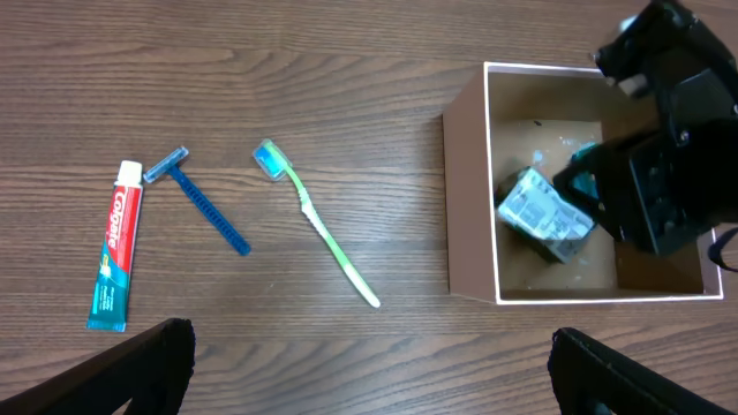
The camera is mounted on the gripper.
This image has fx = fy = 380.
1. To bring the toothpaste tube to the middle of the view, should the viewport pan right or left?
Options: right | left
left
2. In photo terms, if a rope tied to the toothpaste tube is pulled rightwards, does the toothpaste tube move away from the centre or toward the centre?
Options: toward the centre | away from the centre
toward the centre
